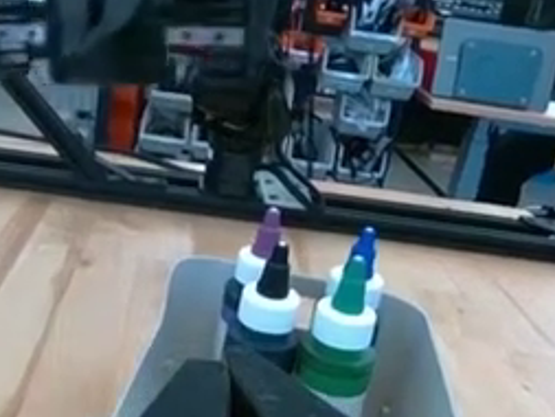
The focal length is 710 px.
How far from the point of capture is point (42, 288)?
50.1cm

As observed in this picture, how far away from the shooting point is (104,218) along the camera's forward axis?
650 mm

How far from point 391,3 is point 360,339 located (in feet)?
6.781

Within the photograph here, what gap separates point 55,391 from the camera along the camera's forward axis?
0.386 metres

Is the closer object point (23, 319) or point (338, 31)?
point (23, 319)

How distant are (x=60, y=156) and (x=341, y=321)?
19.17 inches

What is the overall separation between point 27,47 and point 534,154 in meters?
2.269

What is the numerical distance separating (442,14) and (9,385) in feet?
7.024

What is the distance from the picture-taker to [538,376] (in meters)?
0.529

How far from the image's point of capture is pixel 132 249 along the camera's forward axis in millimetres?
598

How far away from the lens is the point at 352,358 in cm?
32.6

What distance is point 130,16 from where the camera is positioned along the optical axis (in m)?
0.416

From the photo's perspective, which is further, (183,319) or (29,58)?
(29,58)

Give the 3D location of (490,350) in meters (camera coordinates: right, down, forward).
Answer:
(0.153, 0.105, 0.552)

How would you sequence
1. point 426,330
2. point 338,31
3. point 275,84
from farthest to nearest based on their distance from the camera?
point 338,31
point 275,84
point 426,330

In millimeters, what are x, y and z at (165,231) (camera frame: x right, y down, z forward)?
(-104, 21, 650)

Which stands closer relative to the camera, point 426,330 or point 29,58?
point 426,330

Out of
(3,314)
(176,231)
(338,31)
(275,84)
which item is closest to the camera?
(3,314)

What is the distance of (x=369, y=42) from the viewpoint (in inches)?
88.40

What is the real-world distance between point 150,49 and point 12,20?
10.1 centimetres

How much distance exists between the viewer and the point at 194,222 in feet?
2.261

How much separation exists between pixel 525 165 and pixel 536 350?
6.759ft

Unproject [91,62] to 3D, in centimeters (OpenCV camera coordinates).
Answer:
(-10.8, -8.4, 40.5)
